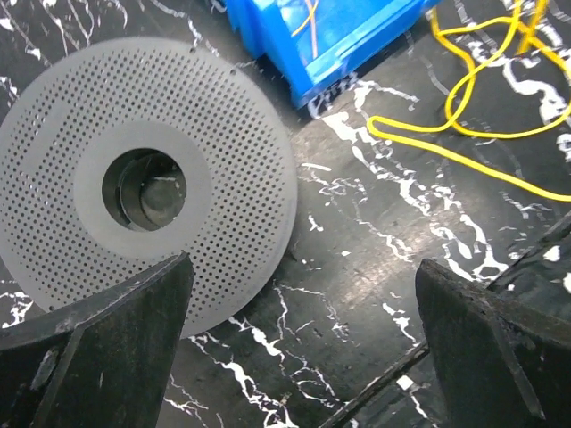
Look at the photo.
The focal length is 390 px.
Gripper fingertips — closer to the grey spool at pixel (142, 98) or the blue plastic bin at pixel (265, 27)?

the blue plastic bin

